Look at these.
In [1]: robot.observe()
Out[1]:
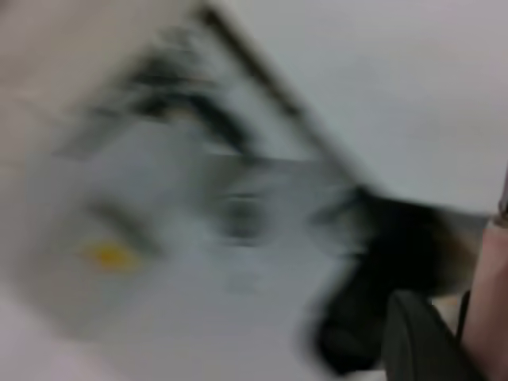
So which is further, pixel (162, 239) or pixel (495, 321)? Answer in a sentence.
Checking pixel (162, 239) against pixel (495, 321), the farther from the camera turns out to be pixel (162, 239).
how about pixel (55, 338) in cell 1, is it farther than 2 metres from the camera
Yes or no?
yes
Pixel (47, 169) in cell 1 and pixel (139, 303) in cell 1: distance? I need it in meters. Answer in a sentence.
A straight line from pixel (47, 169) in cell 1 to pixel (139, 303) in cell 1 would be 0.94 metres long.
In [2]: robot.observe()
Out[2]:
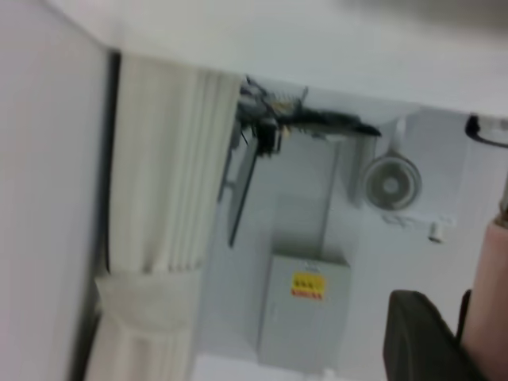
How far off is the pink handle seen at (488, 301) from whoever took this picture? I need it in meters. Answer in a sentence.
The pink handle seen at (488, 301) appears at a camera distance of 0.11 metres.
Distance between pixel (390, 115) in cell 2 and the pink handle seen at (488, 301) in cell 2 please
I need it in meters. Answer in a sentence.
The actual distance between pixel (390, 115) in cell 2 and the pink handle seen at (488, 301) in cell 2 is close to 1.32 metres.
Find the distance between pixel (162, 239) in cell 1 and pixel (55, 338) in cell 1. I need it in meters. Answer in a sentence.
Measured in 3D, the distance from pixel (162, 239) in cell 1 to pixel (55, 338) in cell 1 is 0.84 metres.
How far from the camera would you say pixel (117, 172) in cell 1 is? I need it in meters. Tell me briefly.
The depth of pixel (117, 172) in cell 1 is 2.78 metres.
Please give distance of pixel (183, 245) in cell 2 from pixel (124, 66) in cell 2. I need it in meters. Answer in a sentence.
A string stretched from pixel (183, 245) in cell 2 to pixel (124, 66) in cell 2 would measure 0.28 metres.
